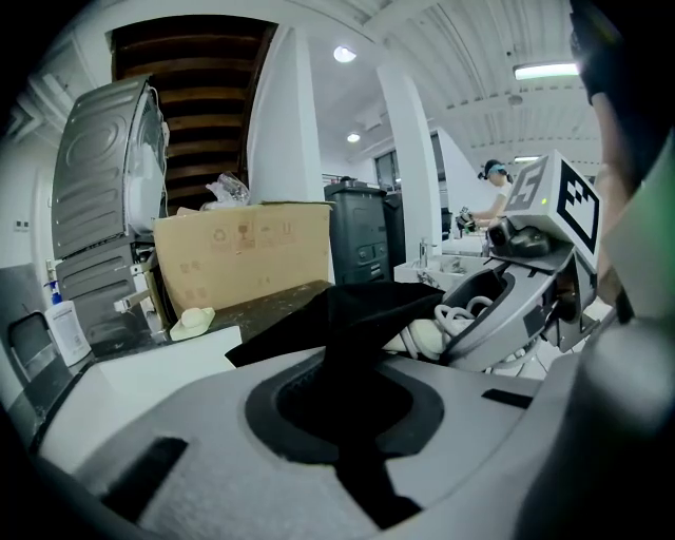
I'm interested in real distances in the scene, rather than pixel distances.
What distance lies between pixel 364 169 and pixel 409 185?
5396mm

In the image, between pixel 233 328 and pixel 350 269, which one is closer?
pixel 233 328

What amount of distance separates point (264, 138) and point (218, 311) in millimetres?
1558

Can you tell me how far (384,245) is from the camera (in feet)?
4.07

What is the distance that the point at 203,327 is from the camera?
0.912 ft

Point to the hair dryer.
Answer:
[435,333]

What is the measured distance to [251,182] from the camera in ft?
6.17

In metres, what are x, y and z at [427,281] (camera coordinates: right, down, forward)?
(0.416, 0.057, 0.681)

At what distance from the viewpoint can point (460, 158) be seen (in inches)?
130.19

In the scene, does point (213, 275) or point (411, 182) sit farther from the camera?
point (411, 182)

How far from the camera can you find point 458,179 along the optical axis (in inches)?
141.09

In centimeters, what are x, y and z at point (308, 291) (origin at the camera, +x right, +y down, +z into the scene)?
(-8.9, 6.9, 46.8)

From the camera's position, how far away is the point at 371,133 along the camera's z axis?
13.622 feet

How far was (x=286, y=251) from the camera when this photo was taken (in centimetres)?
47.2

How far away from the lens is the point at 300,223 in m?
0.47

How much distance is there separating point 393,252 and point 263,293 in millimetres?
1264

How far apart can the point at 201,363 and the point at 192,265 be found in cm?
25.4

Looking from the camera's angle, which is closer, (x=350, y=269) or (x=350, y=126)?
(x=350, y=269)
